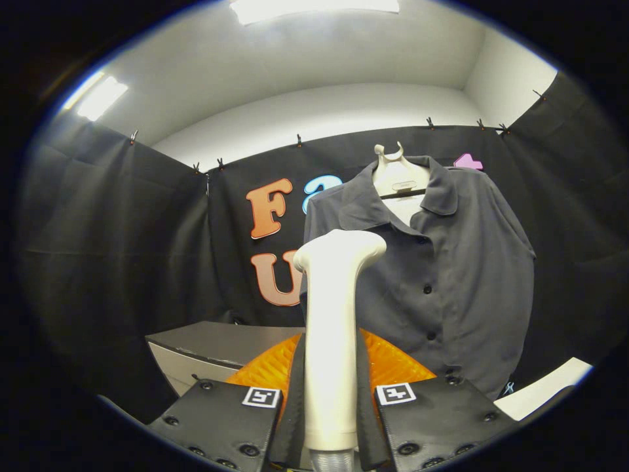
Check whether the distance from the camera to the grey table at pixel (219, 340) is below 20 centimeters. nope
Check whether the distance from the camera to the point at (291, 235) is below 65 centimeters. nope
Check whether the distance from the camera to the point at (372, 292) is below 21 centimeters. nope
